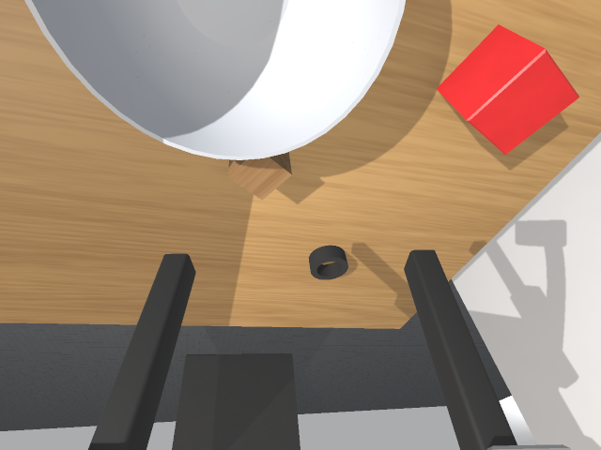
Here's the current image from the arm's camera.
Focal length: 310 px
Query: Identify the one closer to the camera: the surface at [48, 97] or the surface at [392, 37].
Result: The surface at [392, 37]
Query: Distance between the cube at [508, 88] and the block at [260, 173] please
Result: 0.179 meters
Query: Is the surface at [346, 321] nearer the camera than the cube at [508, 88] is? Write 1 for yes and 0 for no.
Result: 0
